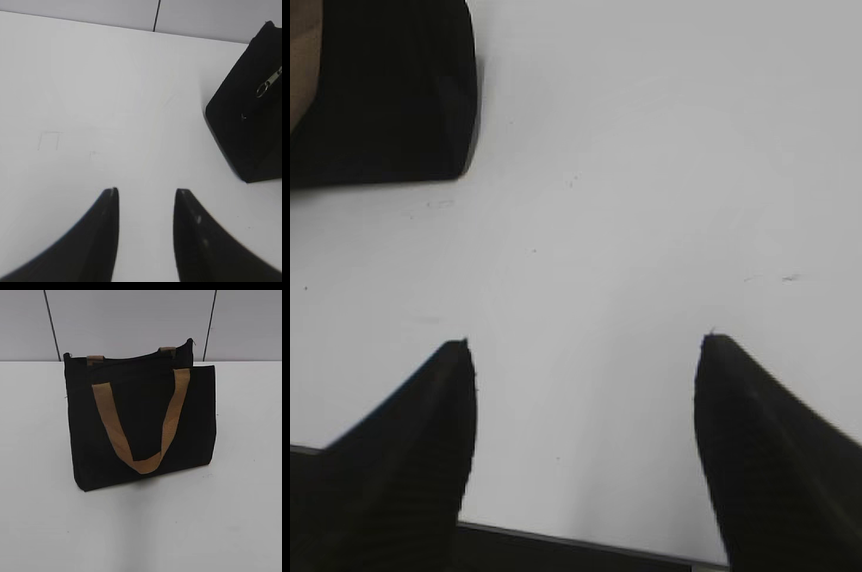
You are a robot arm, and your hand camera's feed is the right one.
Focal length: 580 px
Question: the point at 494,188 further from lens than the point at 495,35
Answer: no

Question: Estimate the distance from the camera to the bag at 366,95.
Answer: 39.2 cm

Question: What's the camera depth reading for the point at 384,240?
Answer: 42.3 cm

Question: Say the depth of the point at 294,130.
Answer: 40.4 cm

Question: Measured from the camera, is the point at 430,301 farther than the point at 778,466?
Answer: yes

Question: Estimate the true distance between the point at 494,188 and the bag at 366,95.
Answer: 10.8 cm

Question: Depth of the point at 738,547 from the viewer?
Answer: 9.9 cm

